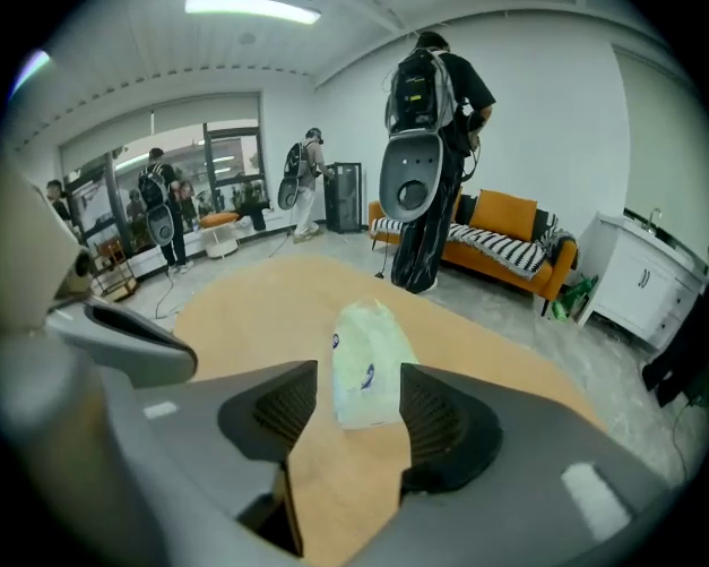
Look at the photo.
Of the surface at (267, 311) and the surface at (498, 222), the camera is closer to the surface at (267, 311).
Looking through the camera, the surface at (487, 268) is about 93.6 cm away.
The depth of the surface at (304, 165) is 180.7 cm.
